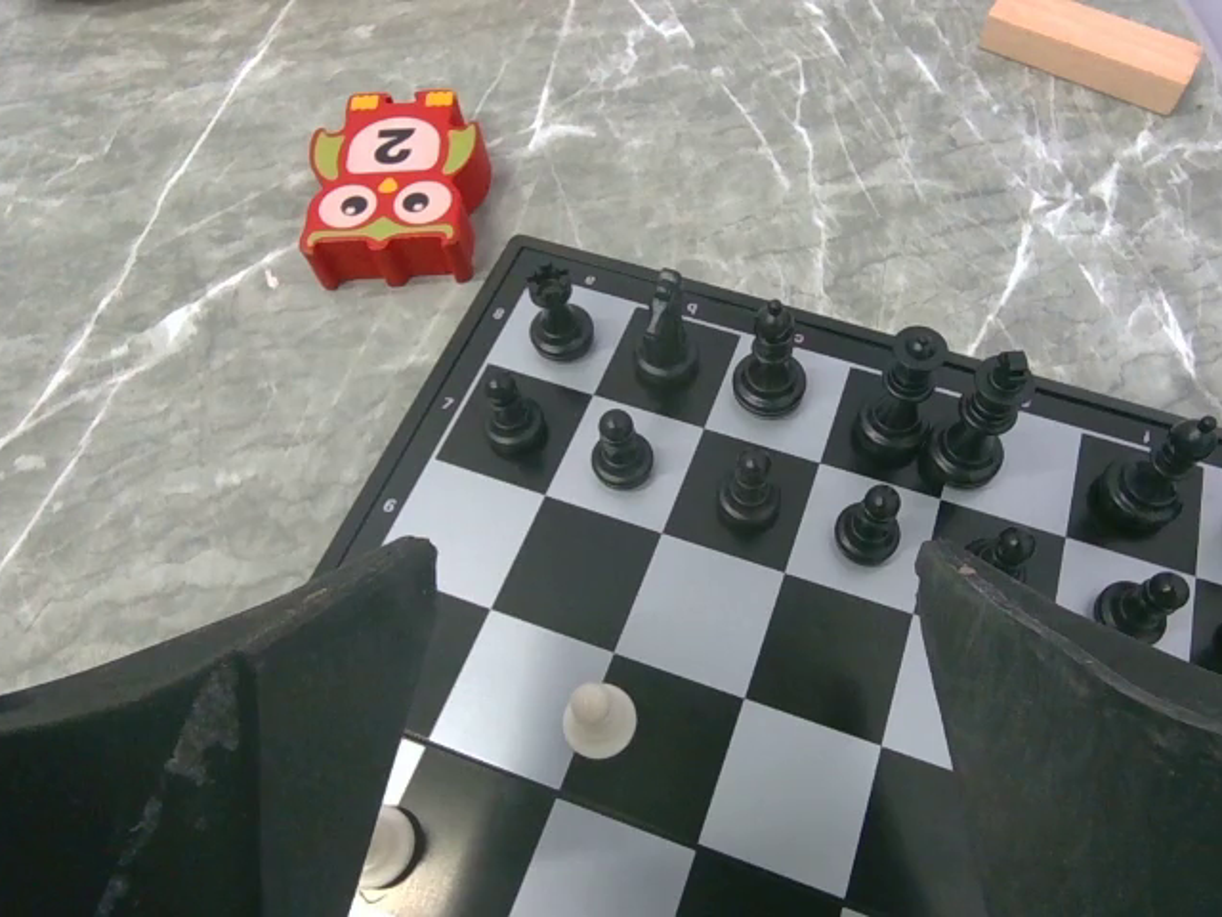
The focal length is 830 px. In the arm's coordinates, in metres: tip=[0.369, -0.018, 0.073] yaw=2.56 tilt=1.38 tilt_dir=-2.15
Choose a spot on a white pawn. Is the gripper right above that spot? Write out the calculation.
White pawn: at (602, 717)
Going straight down, the gripper lands at: (683, 641)
Offset right in the image ~ -0.018 m
Offset up in the image ~ -0.019 m
Image right, in the arm's axes = (cos(yaw), sin(yaw)) = (cos(2.56), sin(2.56)) = (-0.836, 0.549)
Image up, in the arm's axes = (-sin(yaw), cos(yaw)) = (-0.549, -0.836)
Move = offset right * image right + offset up * image up = -0.018 * (-0.836, 0.549) + (-0.019) * (-0.549, -0.836) = (0.025, 0.006) m
Goal = tip + move = (0.369, -0.018) + (0.025, 0.006) = (0.394, -0.012) m
Length of the move = sqrt(0.025**2 + 0.006**2) = 0.026 m
Lined up (within 0.02 m)? 0.026 >= 0.02, so no
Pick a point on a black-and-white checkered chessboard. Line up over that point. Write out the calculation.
Black-and-white checkered chessboard: at (770, 807)
Going straight down, the gripper lands at: (683, 641)
Offset right in the image ~ 0.019 m
Offset up in the image ~ -0.036 m
Image right, in the arm's axes = (cos(yaw), sin(yaw)) = (cos(2.56), sin(2.56)) = (-0.836, 0.549)
Image up, in the arm's axes = (-sin(yaw), cos(yaw)) = (-0.549, -0.836)
Move = offset right * image right + offset up * image up = 0.019 * (-0.836, 0.549) + (-0.036) * (-0.549, -0.836) = (0.004, 0.041) m
Goal = tip + move = (0.369, -0.018) + (0.004, 0.041) = (0.373, 0.023) m
Length of the move = sqrt(0.004**2 + 0.041**2) = 0.041 m
Lined up before moving (within 0.02 m)? 0.041 >= 0.02, so no
